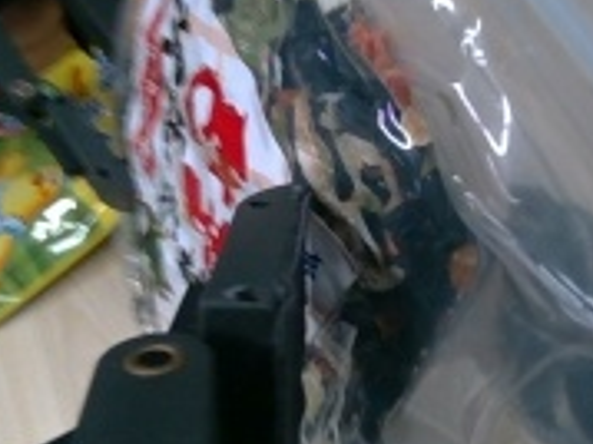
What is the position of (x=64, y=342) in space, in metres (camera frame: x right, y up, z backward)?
(-0.096, -0.050, -0.308)

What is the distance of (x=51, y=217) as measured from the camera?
0.321 m

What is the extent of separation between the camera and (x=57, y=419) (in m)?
0.289

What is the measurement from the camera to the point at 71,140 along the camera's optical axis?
8.58 inches

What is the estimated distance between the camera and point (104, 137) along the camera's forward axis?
21.8 centimetres

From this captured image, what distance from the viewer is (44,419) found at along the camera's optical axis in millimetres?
292

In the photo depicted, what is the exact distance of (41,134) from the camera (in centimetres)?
22.5

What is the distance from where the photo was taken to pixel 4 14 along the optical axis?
24.7 centimetres

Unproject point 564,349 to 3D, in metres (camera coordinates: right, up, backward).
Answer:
(0.074, -0.035, -0.195)

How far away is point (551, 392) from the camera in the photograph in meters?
0.193

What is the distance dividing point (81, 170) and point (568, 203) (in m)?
0.153
